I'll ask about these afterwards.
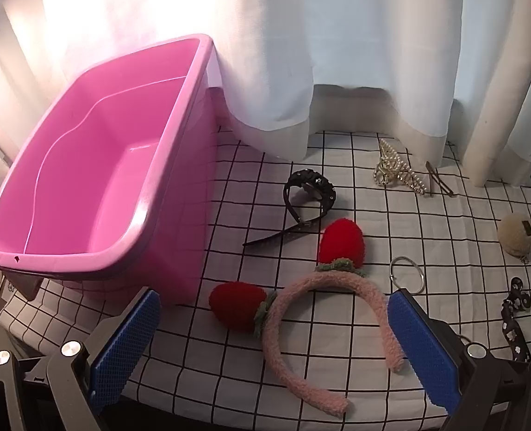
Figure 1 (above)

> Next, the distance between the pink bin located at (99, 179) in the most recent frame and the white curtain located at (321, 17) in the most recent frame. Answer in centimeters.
~43.1 centimeters.
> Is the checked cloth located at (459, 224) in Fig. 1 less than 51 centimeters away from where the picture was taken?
Yes.
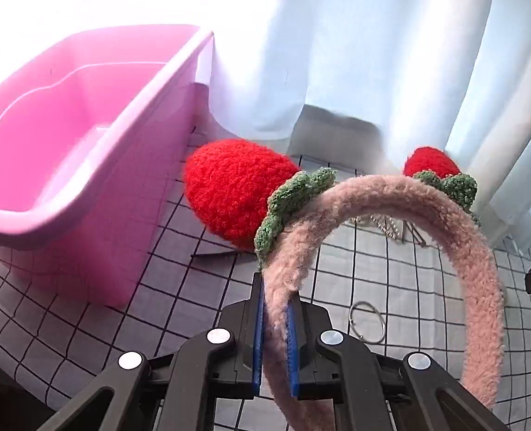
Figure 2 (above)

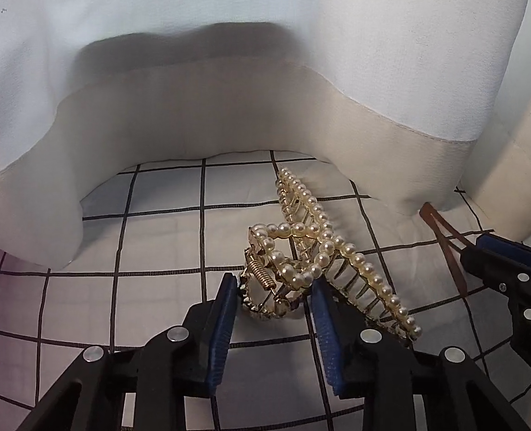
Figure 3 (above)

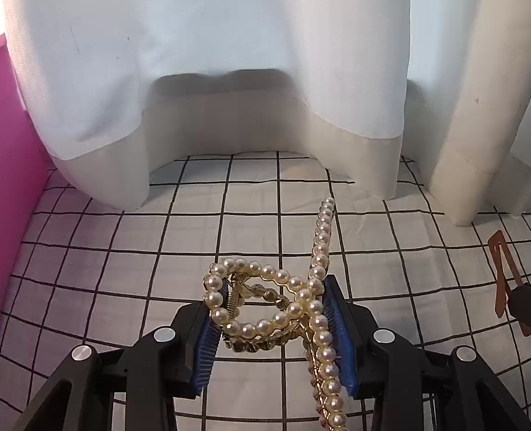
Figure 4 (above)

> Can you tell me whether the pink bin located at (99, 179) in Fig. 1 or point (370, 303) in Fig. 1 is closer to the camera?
Point (370, 303) in Fig. 1.
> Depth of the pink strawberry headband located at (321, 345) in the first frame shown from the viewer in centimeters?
~29.4 centimeters.
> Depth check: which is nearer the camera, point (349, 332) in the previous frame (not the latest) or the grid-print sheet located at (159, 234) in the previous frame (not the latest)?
Point (349, 332) in the previous frame (not the latest).
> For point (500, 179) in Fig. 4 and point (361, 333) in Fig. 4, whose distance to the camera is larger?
Point (500, 179) in Fig. 4.
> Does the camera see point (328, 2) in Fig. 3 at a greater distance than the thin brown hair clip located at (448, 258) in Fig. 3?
No.
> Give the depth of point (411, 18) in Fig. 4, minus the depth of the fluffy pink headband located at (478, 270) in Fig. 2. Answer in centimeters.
7.1 centimeters.
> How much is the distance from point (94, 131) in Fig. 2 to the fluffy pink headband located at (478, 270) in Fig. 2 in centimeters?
~53.7 centimeters.
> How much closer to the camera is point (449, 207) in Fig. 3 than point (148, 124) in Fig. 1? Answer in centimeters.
28.7 centimeters.
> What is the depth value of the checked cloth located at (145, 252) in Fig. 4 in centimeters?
~21.3 centimeters.
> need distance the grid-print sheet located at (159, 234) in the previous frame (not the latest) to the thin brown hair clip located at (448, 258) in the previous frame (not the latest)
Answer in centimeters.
~17.3 centimeters.
